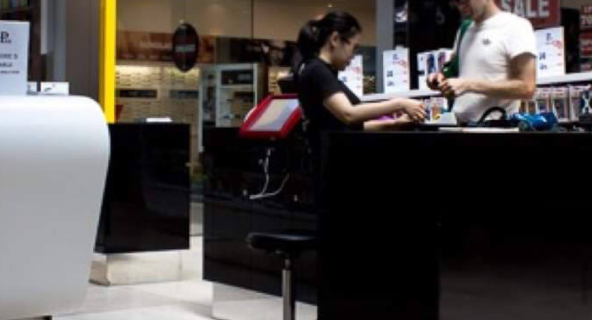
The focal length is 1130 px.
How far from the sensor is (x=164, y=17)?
13035 millimetres

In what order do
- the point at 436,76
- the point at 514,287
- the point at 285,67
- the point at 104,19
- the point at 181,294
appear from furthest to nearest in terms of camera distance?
the point at 285,67, the point at 104,19, the point at 181,294, the point at 436,76, the point at 514,287

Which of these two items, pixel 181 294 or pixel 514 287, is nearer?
pixel 514 287

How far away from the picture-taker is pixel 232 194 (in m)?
5.98

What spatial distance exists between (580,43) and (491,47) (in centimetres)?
389

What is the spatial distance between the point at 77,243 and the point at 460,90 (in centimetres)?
180

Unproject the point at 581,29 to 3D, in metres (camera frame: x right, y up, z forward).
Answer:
(2.19, 1.01, 8.77)

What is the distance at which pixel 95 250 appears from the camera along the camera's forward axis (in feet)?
24.2

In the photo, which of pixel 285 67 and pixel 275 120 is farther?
pixel 285 67

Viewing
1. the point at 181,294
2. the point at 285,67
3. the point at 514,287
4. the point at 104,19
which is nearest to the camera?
the point at 514,287

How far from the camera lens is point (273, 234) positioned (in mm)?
4629

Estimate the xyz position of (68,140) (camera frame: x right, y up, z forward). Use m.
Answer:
(-0.93, 0.08, 4.61)

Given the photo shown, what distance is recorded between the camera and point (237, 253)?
5.87 metres

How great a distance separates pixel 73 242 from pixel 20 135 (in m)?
0.57

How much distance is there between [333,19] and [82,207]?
4.32 feet

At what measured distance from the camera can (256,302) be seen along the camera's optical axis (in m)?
5.78

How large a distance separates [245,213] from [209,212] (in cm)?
37

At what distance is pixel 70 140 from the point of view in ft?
15.1

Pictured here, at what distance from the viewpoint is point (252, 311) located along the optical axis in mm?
5814

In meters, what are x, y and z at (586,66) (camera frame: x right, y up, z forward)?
(2.23, 0.72, 8.80)

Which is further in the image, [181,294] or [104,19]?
[104,19]

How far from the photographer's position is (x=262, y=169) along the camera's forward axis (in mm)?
5725

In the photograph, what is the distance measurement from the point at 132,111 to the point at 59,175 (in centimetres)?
865
